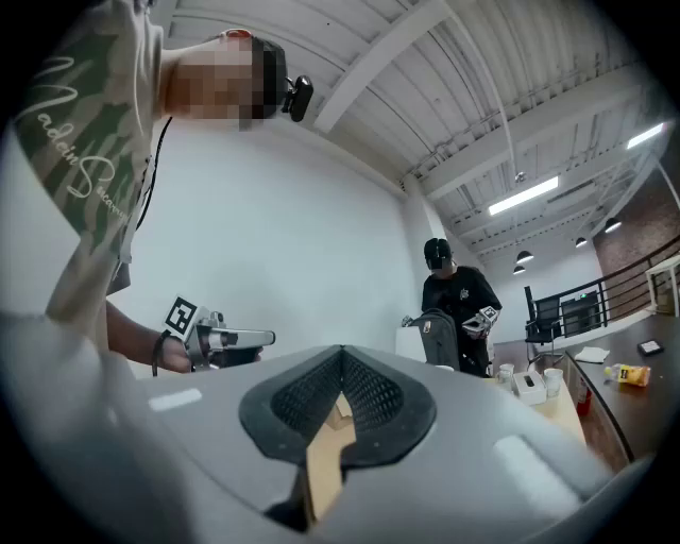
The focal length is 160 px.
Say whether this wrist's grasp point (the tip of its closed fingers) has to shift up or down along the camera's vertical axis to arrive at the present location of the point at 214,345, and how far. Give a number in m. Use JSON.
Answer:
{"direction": "down", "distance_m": 0.059}

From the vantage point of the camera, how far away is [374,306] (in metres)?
1.093

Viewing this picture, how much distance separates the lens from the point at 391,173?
1952 mm

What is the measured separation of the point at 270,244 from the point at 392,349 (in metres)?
1.066

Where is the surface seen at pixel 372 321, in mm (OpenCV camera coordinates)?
(206, 347, 1039)

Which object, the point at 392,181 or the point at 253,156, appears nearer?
the point at 253,156

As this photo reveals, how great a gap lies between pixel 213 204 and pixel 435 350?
1397 millimetres

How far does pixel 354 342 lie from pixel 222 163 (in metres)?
1.338

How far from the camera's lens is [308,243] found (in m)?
0.928

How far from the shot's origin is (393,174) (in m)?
1.983

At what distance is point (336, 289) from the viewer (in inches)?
37.31

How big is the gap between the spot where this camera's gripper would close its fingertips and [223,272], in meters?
0.723

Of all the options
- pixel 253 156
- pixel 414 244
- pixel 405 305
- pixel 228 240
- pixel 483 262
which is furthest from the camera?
pixel 483 262

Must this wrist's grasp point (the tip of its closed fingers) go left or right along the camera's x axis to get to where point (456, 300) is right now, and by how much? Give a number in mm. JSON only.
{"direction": "right", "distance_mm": 713}

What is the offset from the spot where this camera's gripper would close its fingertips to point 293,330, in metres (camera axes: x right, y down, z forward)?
(-0.221, 0.240, 0.617)

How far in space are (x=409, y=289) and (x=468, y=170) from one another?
1.648m

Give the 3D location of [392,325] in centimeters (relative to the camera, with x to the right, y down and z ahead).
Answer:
(38.5, 42.3, 114.6)

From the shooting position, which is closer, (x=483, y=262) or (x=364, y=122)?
(x=364, y=122)

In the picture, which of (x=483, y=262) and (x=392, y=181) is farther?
(x=483, y=262)

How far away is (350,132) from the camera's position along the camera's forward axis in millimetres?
1434

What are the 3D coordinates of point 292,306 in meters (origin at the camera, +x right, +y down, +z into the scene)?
(-0.240, 0.181, 0.760)

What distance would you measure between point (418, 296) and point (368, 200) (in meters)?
1.071

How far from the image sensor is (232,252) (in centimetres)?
66.1

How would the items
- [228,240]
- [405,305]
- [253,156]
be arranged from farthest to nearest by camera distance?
[405,305]
[253,156]
[228,240]

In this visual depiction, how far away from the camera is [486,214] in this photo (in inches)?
108.49

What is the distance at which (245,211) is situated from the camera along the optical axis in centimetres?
75.0

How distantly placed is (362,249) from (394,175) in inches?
59.79
